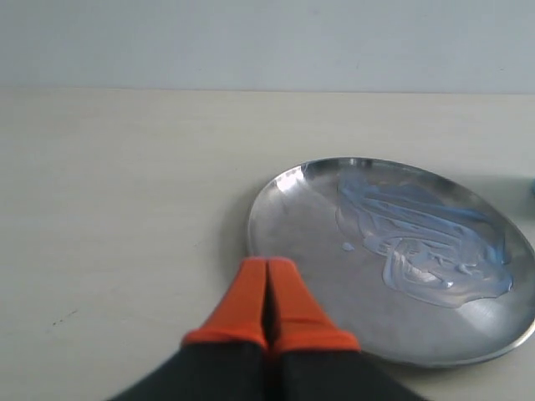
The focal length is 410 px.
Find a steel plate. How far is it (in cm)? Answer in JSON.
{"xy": [290, 177], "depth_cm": 45.3}
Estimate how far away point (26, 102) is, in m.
0.597
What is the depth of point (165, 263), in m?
0.356
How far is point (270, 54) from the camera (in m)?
0.645
